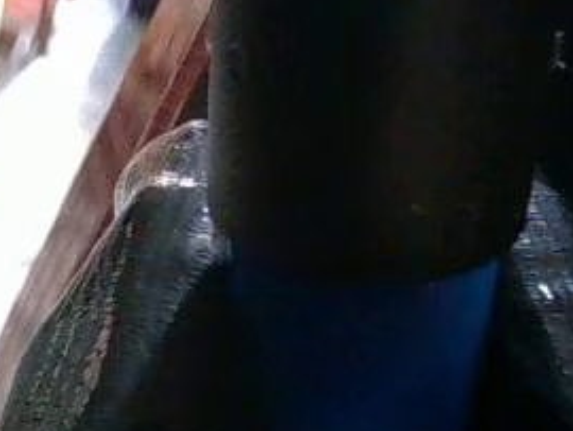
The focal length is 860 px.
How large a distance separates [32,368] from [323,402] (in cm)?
2.1

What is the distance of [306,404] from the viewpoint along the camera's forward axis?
0.211 ft

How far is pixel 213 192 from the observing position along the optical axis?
64 millimetres

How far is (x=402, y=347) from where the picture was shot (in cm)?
6.2

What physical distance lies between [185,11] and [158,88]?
81mm

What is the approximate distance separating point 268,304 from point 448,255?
1.3 centimetres

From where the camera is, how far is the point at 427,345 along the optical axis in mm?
63

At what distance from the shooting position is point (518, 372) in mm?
63

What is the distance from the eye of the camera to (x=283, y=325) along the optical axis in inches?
2.48

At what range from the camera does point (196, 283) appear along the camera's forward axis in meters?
0.06

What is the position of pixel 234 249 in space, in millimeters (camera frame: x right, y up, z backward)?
(-4, -2, -64)

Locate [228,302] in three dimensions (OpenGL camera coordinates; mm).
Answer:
(-4, -6, -64)

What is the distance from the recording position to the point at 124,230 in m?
0.07

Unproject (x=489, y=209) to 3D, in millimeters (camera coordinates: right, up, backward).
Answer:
(14, 1, -60)

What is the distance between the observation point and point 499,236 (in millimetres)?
62
